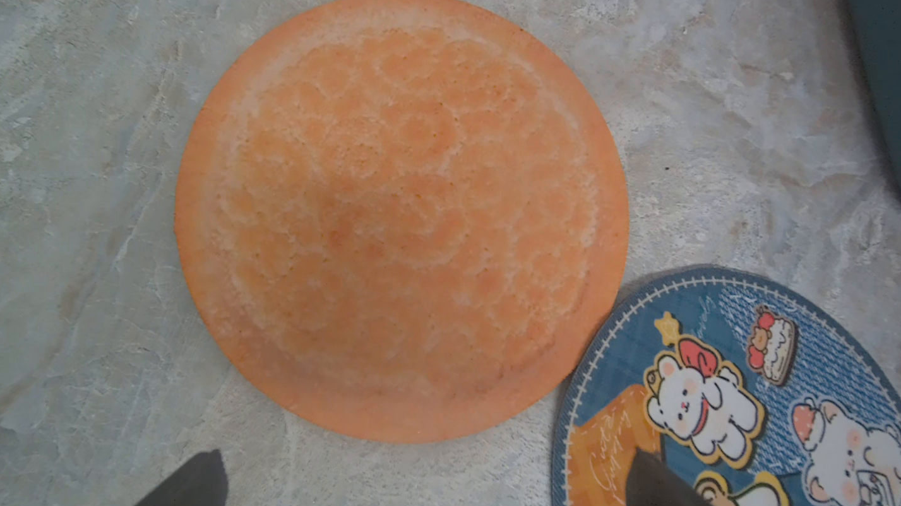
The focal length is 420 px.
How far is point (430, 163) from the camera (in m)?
0.20
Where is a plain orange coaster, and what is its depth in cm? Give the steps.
Position in the image: (400, 214)
Edge pixels: (208, 96), (592, 337)
Apparent size = sqrt((592 - 208)**2 + (337 - 96)**2) = 453 px
Real size ~ 20.3 cm
Depth = focal length * real size / apparent size = 420 * 20.3 / 453 = 18.8 cm
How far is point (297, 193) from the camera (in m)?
0.19
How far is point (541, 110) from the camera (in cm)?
21.2
